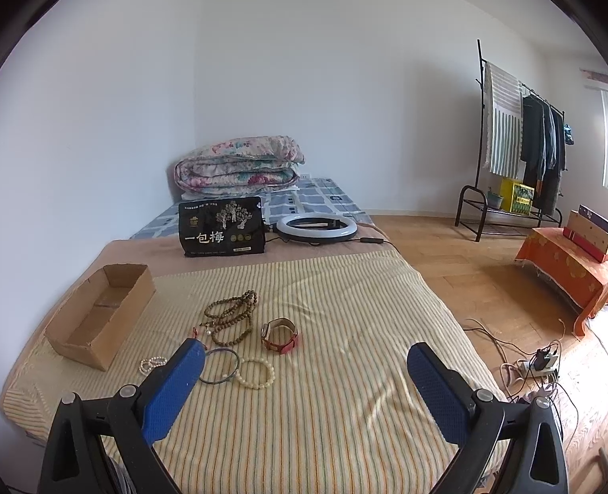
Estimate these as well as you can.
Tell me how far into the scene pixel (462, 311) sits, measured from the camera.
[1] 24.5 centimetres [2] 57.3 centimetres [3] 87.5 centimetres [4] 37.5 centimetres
3
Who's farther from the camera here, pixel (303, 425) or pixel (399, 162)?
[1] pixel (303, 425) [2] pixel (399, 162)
2
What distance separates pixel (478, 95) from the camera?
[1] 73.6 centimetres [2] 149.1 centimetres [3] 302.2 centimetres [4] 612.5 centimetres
2
